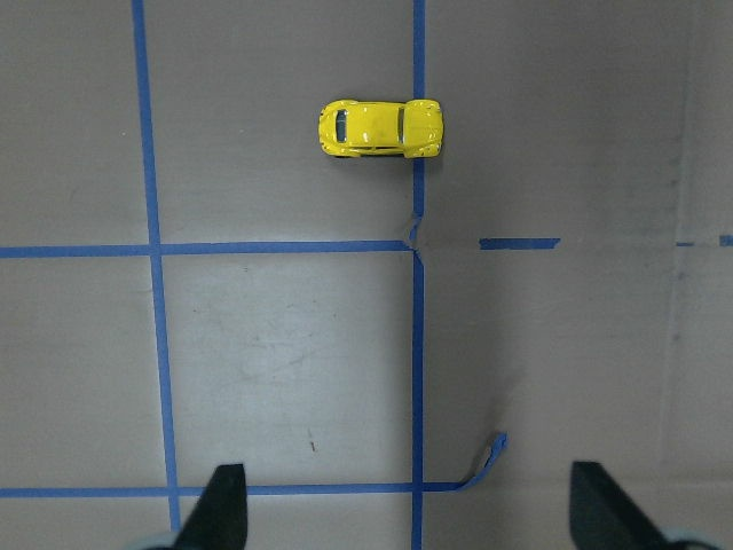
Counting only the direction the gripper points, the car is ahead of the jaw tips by 293 mm.
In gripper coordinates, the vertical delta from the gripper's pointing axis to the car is 150 mm up.
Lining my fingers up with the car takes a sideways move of 24 mm to the left.
